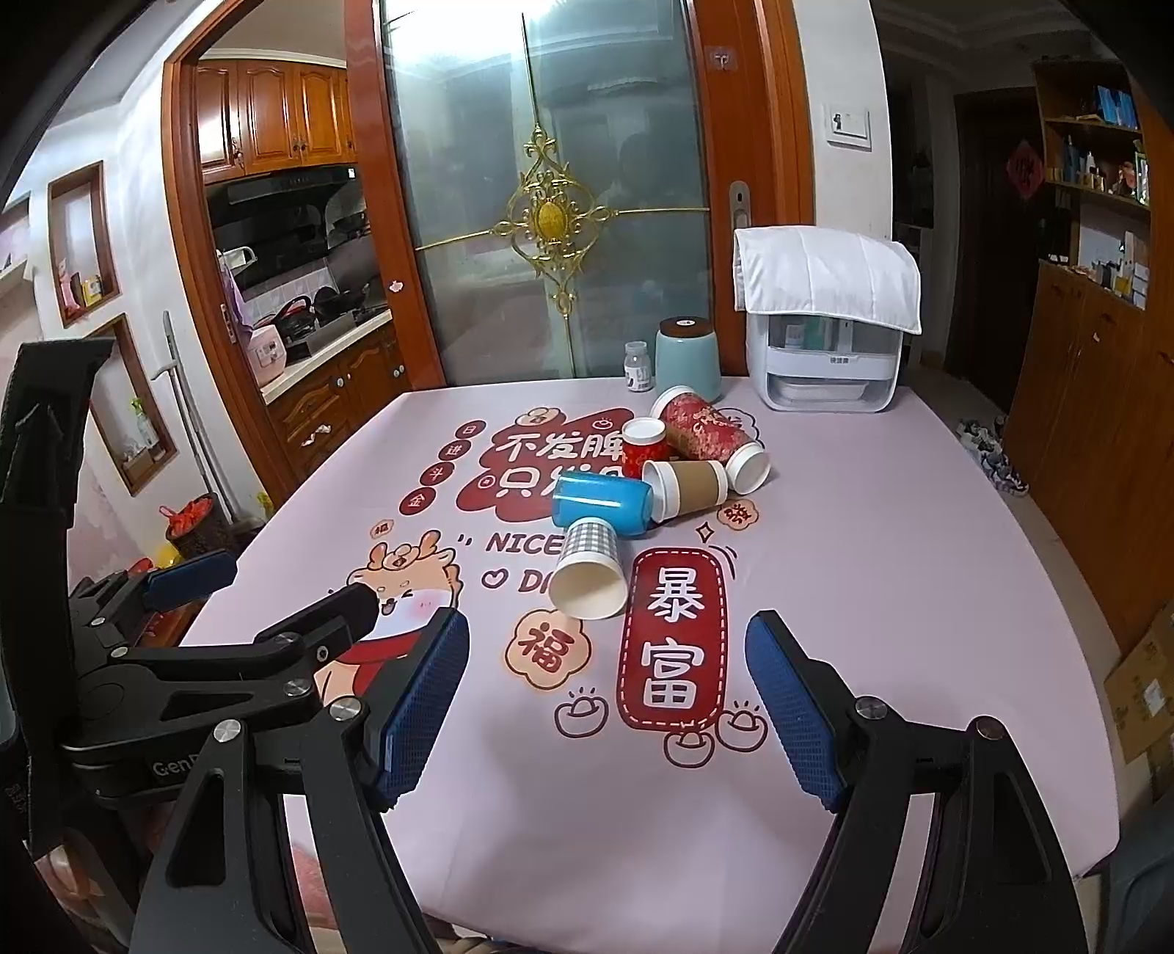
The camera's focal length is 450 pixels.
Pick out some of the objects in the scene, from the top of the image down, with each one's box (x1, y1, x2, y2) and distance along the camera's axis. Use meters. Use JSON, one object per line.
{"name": "white cloth", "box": [733, 226, 922, 334], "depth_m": 0.546}
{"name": "white plastic storage box", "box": [734, 226, 920, 412], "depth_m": 0.555}
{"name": "teal canister", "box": [655, 316, 722, 403], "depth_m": 0.684}
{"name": "wooden cabinet", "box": [269, 323, 409, 478], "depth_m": 1.471}
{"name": "pink rice cooker", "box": [246, 324, 287, 387], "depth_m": 1.255}
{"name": "small clear bottle", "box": [624, 341, 653, 393], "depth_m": 0.781}
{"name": "red cup", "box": [621, 417, 671, 479], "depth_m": 0.536}
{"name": "brown paper cup", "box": [642, 461, 729, 522], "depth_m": 0.487}
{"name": "blue cup", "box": [552, 470, 652, 537], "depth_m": 0.482}
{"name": "checkered paper cup", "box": [549, 517, 628, 620], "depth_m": 0.420}

